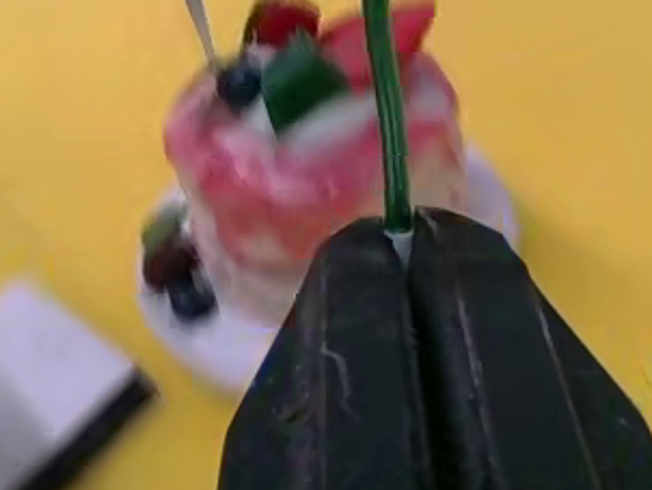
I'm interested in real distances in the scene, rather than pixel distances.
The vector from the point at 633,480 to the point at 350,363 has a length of 0.02 meters.
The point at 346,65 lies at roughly 0.22 meters from the camera.
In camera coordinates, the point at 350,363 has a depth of 0.07 meters.
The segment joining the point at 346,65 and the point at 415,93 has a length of 0.02 meters.
